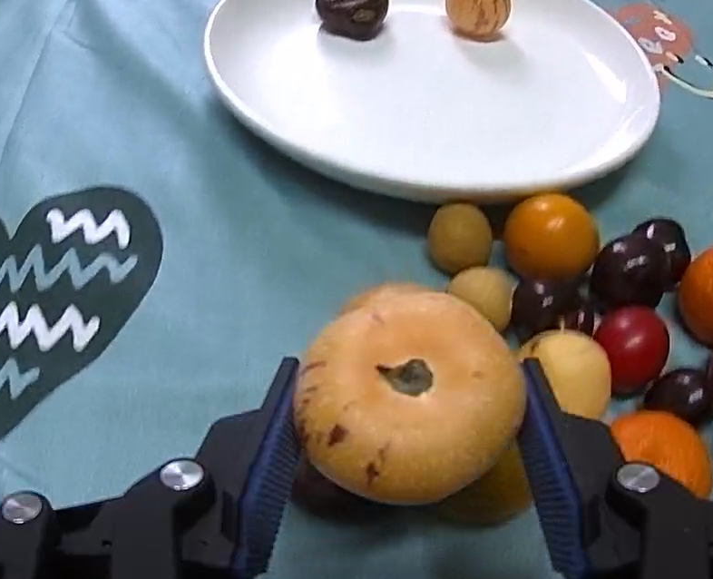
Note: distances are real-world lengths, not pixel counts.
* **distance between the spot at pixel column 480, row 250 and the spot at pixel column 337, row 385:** 127 millimetres.
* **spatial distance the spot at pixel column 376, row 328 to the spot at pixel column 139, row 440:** 114 millimetres.
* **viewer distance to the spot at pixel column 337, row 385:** 100 millimetres.
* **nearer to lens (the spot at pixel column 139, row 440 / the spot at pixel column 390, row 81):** The spot at pixel column 139, row 440.
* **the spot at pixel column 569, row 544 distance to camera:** 74 millimetres.
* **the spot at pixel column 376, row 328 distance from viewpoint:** 108 millimetres.
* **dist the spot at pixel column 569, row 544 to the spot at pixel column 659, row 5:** 479 millimetres.
